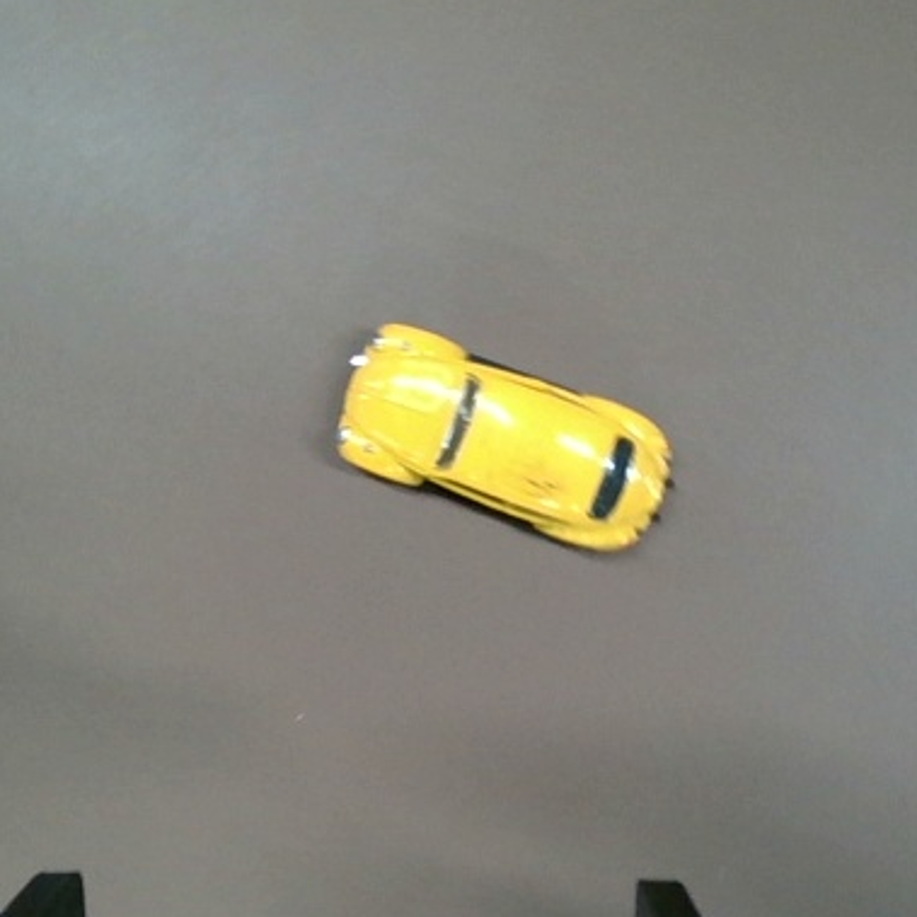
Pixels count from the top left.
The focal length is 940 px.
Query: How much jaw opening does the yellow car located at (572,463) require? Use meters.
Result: 0.042 m
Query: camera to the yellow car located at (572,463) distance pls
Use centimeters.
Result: 27.8 cm
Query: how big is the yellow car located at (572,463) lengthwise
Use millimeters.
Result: 104 mm
